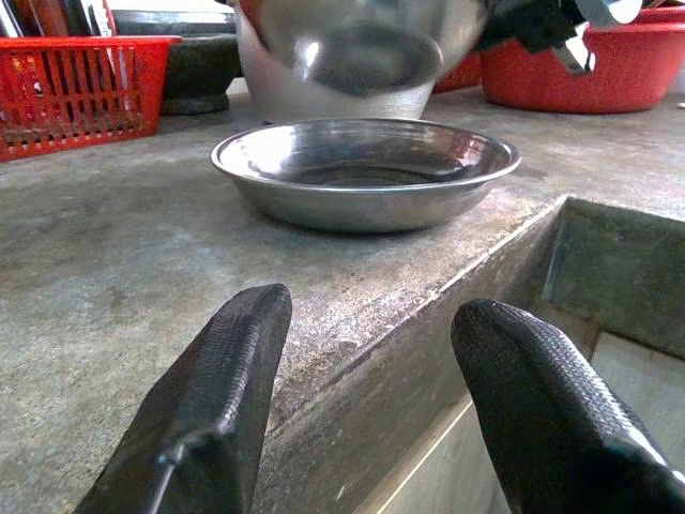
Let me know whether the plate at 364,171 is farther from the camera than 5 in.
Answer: yes
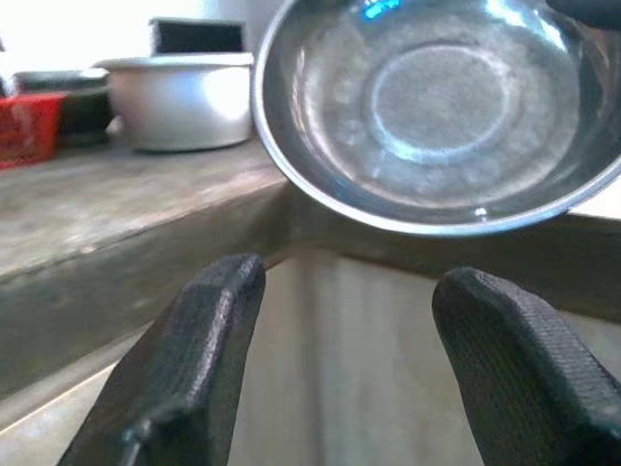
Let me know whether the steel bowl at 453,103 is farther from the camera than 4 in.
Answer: yes
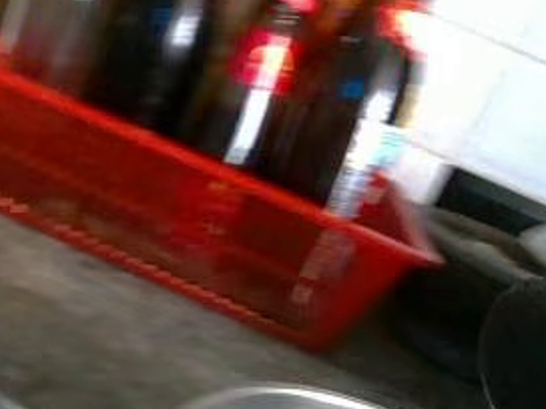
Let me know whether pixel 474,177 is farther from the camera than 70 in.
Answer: no
